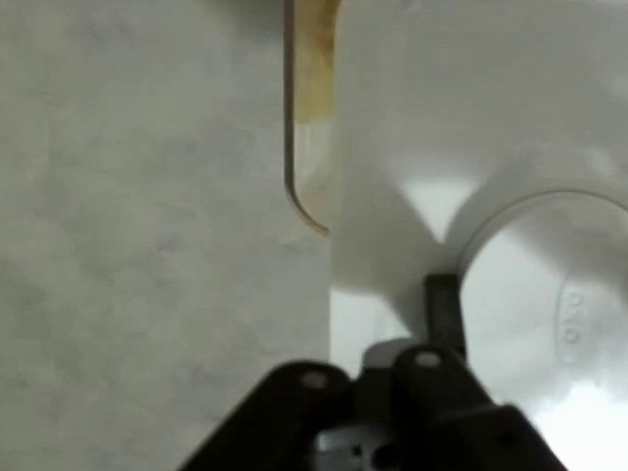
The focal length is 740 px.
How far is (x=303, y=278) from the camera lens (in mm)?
480

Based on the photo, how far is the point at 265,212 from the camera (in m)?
0.467

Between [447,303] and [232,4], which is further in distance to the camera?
[232,4]

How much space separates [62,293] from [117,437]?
0.390 ft

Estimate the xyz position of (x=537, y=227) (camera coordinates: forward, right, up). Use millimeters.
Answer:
(154, 48, 2)

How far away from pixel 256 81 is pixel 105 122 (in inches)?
3.87

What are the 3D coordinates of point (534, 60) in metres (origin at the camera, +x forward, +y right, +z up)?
(0.154, 0.047, 0.038)

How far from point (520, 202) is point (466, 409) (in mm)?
70

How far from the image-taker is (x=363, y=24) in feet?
0.515

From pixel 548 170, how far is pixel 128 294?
40.0cm

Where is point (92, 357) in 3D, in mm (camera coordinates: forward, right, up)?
(546, -149, -84)

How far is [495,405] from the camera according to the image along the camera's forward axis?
0.331 feet

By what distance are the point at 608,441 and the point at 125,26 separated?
1.184 feet

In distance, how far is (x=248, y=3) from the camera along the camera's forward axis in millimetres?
416

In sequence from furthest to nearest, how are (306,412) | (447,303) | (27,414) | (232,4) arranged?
(27,414)
(232,4)
(447,303)
(306,412)

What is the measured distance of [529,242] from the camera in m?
0.155

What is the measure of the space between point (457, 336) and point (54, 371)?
1.574ft

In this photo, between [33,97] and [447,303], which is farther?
[33,97]

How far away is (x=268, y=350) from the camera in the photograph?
0.509 m

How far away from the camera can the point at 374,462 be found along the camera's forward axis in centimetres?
11.6

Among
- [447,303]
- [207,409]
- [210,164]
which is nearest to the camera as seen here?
[447,303]

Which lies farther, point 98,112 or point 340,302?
point 98,112

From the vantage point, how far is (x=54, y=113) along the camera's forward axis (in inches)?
18.68
